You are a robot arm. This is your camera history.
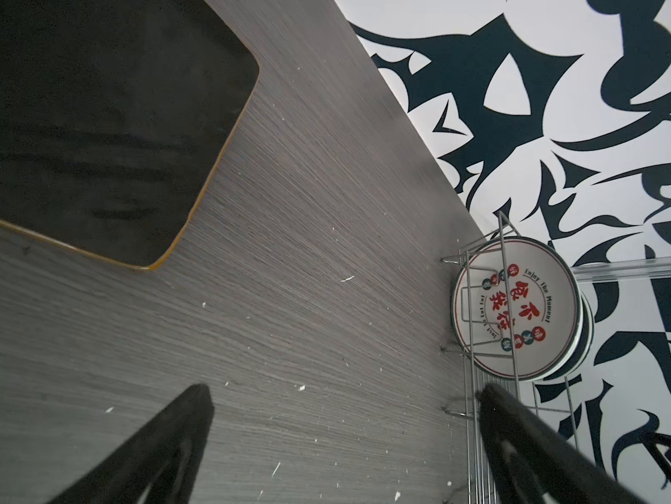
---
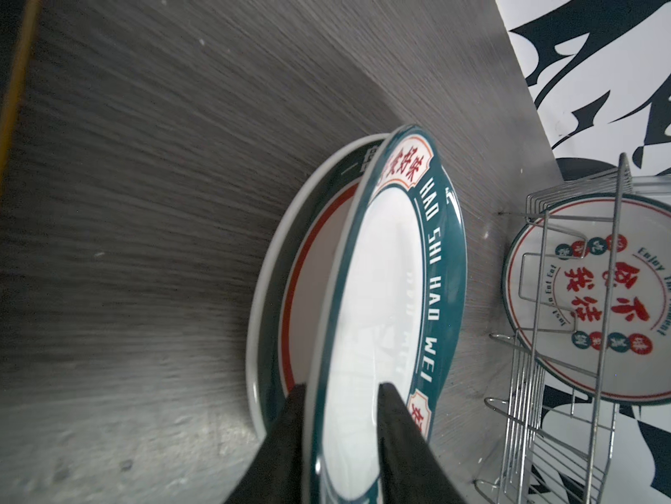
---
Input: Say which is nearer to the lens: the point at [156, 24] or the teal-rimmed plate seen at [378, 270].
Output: point at [156, 24]
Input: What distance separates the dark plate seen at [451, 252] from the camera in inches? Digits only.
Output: 8.8
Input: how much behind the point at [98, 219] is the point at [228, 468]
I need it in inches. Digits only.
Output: 1.7
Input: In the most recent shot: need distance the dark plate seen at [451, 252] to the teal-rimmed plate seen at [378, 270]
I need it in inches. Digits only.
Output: 3.3
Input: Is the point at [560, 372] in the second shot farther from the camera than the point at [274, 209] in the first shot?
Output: Yes
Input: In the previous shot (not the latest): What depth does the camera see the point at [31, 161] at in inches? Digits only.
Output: 5.8
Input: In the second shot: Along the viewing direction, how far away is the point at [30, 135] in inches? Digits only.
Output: 3.3
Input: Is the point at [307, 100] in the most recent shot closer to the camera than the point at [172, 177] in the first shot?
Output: Yes
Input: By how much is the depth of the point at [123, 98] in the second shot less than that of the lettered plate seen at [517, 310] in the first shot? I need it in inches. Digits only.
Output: 12.7
